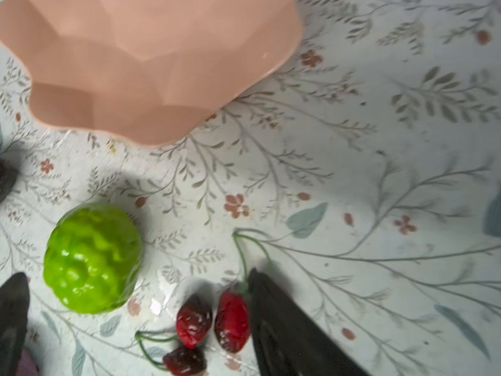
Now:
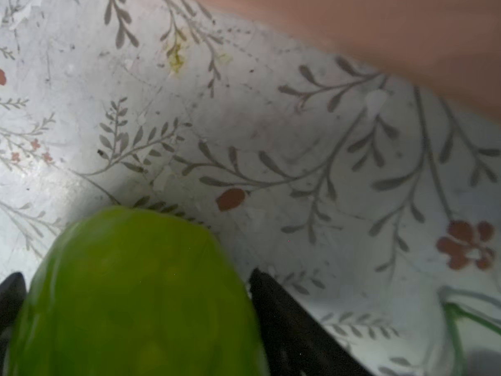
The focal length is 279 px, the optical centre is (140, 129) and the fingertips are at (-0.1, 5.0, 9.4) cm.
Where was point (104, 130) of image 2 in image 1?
[89, 181]
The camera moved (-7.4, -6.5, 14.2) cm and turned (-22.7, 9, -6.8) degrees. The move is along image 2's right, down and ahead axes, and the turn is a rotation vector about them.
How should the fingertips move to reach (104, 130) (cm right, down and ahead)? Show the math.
In image 1: (89, 181)
Lens distortion: small, but non-square pixels can throw off triangulation
Estimated depth ≈ 10.5 cm
Right of the camera = (x − centre x) × depth / focal length = (104 − 140) × 10.5 / 279 = -1.4 cm
Down from the camera = (y − centre y) × depth / focal length = (130 − 129) × 10.5 / 279 = 0.0 cm
Offset = (right, down, depth) − fingertips = (-1.4, 0.0, 10.5) − (-0.1, 5.0, 9.4) = (-1.3, -5.0, 1.1) cm
Would the fingertips close on that exact spot? no
